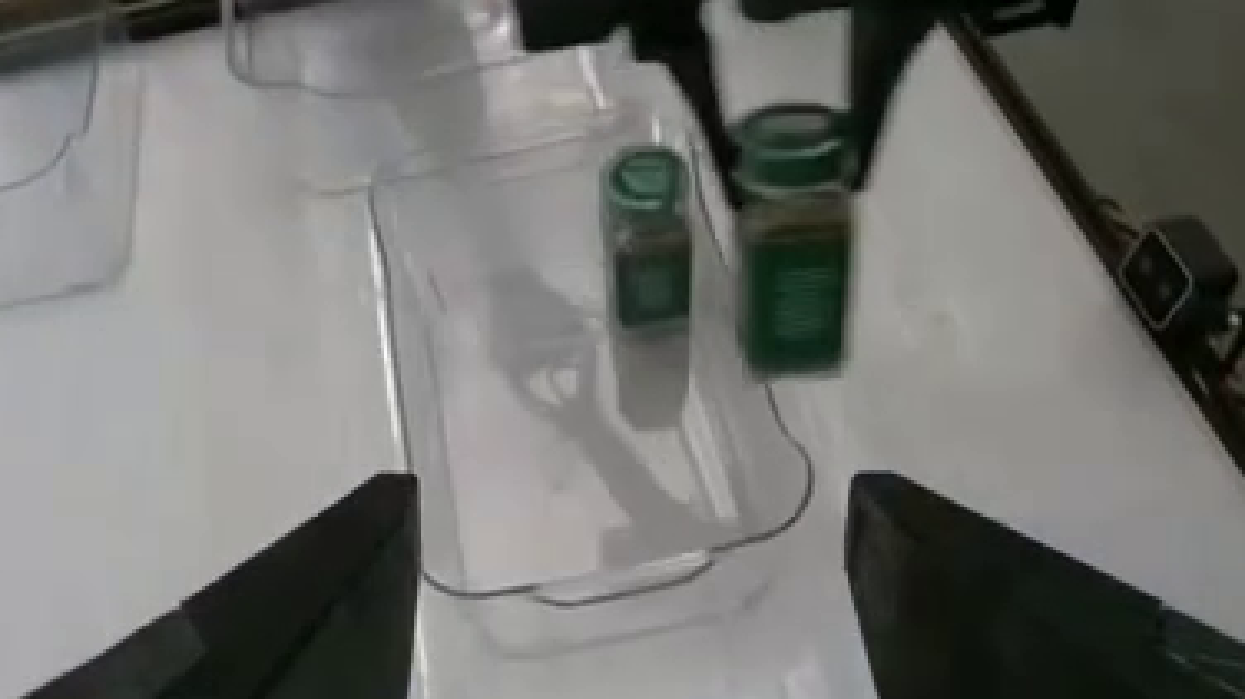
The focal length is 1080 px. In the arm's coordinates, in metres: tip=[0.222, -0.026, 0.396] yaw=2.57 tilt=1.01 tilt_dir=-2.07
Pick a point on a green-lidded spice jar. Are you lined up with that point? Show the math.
Green-lidded spice jar: at (799, 266)
Where the gripper would land, going straight down: below the image
Gap right in the image ~ 0.064 m
Gap up in the image ~ 0.215 m
Image right, in the arm's axes = (cos(yaw), sin(yaw)) = (cos(2.57), sin(2.57)) = (-0.841, 0.541)
Image up, in the arm's axes = (-sin(yaw), cos(yaw)) = (-0.541, -0.841)
Move = gap right * image right + gap up * image up = 0.064 * (-0.841, 0.541) + 0.215 * (-0.541, -0.841) = (-0.170, -0.146) m
New position = tip + move = (0.222, -0.026) + (-0.170, -0.146) = (0.052, -0.172) m
Length of the move = sqrt((-0.170)**2 + (-0.146)**2) = 0.224 m
Lined up (within 0.02 m)? 0.224 >= 0.02, so no
